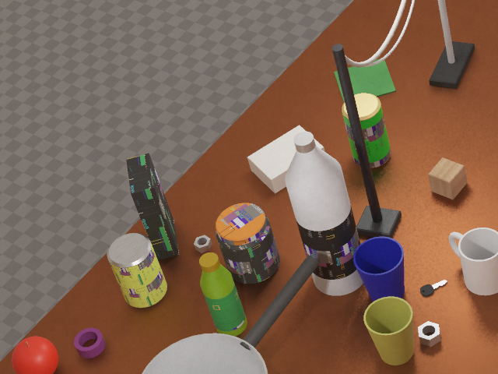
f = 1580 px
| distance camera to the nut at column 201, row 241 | 8.7 ft |
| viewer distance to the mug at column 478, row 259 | 8.2 ft |
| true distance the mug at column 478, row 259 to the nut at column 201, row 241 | 1.6 ft |
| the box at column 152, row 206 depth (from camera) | 8.4 ft |
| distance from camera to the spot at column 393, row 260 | 8.1 ft |
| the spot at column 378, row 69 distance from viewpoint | 9.4 ft |
